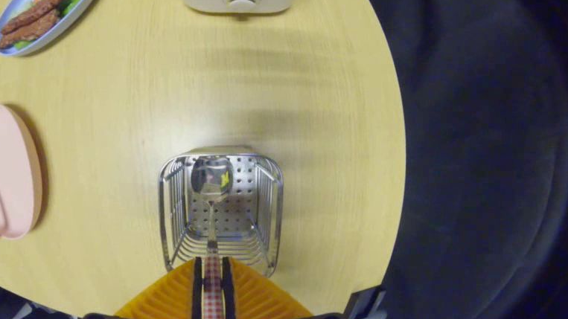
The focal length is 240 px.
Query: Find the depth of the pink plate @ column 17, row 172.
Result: 0.162m
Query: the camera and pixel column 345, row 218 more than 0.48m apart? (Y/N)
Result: N
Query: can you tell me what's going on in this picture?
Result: a gripper with orange fingers is holding a spoon with a checkered handle over a metal basket on a light wood table, with a pink item and a plate of food off to the left.
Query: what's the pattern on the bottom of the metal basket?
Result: it's covered in rows of small round holes.
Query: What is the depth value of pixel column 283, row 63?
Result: 0.251m
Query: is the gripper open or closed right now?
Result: it looks closed, with its fingers pinched around a checkered handle.
